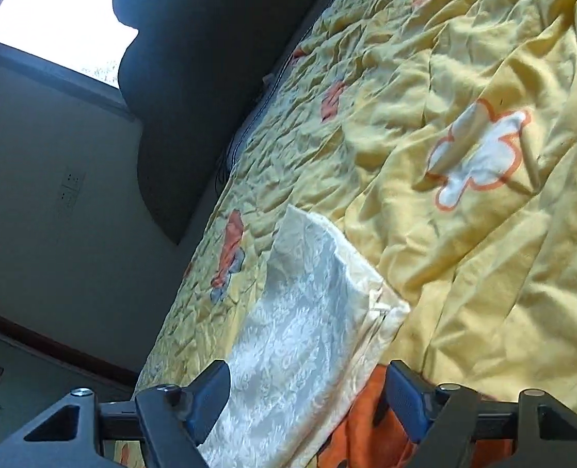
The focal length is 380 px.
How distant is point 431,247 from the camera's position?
0.607 feet

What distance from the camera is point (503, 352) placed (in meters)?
0.122

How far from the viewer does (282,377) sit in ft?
0.772

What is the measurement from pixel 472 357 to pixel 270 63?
58.82 inches

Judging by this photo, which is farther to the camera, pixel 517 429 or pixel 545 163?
pixel 545 163

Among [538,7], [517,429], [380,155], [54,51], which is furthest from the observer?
[54,51]

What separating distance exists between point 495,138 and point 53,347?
195.2 centimetres

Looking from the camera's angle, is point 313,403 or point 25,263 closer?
point 313,403

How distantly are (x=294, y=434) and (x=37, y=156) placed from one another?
65.44 inches

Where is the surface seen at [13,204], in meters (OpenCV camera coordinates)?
(-1.215, -0.166, 1.400)

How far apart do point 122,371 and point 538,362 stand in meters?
1.922

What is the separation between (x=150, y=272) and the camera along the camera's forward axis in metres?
1.612

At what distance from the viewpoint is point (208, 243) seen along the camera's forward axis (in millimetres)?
755

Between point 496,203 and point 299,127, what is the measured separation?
0.389 metres

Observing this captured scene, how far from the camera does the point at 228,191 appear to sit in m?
0.798

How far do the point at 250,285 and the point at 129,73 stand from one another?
1.289 meters

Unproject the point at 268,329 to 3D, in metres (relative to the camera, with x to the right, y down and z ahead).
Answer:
(-0.016, 0.074, 0.293)

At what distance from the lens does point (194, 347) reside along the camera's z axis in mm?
509

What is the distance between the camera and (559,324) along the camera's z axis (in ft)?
0.346

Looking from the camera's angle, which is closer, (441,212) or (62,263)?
(441,212)

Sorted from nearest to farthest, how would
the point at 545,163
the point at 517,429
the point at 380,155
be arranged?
the point at 517,429
the point at 545,163
the point at 380,155

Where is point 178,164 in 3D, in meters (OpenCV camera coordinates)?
(-0.434, -0.281, 1.483)

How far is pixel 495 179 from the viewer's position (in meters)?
0.158
